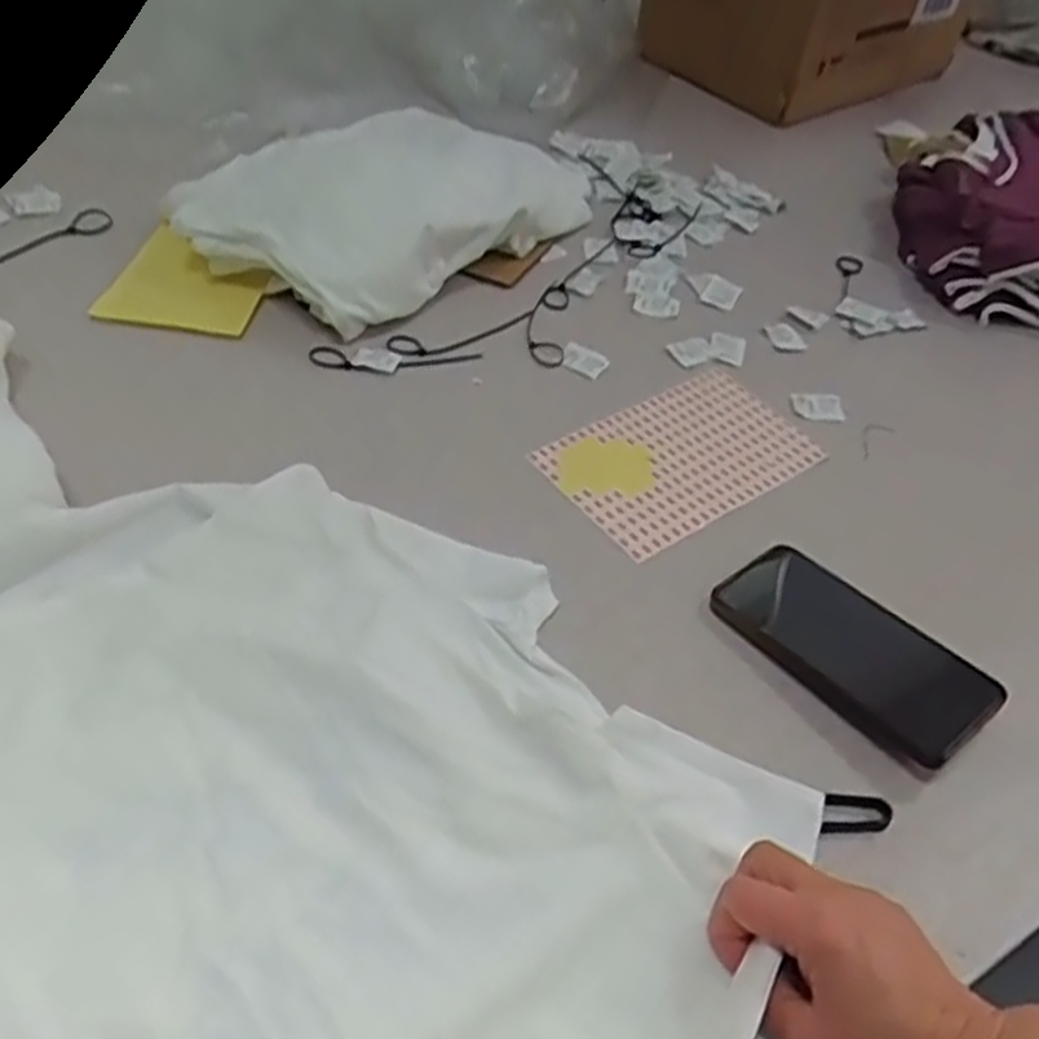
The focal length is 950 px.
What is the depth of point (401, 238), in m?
0.81
